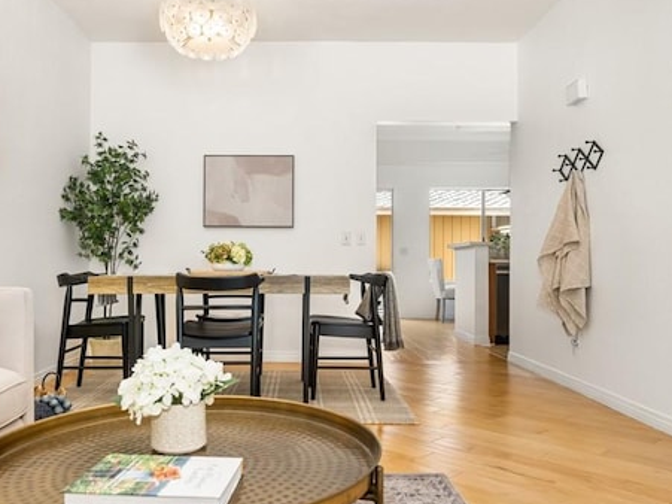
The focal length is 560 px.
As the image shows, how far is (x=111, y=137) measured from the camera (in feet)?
15.3

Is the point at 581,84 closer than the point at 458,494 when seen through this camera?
No

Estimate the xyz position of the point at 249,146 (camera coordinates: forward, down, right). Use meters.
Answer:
(4.77, -0.90, -0.75)

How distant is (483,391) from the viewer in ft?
12.2

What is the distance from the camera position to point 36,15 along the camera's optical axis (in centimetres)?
364

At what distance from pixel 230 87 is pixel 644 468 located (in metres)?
3.93

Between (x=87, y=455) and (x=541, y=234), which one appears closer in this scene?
(x=87, y=455)

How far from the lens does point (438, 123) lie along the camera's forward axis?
193 inches

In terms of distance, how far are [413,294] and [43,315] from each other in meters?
5.92

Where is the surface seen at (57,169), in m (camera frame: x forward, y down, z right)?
(3.99, -0.61, -2.06)

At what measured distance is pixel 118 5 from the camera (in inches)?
157

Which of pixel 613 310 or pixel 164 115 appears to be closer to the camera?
pixel 613 310

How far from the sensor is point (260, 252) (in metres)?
4.79

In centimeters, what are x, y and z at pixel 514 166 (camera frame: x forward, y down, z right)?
(493, -73, 150)

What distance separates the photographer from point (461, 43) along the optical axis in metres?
4.94

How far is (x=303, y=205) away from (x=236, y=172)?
638mm

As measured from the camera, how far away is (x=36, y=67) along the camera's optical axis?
144 inches

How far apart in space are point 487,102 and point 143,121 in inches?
116

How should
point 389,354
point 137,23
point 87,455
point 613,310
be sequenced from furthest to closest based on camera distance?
point 389,354 > point 137,23 > point 613,310 > point 87,455

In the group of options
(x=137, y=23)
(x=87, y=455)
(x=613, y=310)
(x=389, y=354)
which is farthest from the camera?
(x=389, y=354)

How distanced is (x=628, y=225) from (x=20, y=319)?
10.2ft

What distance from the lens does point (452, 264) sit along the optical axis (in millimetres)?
10160

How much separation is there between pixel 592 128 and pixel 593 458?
82.7 inches
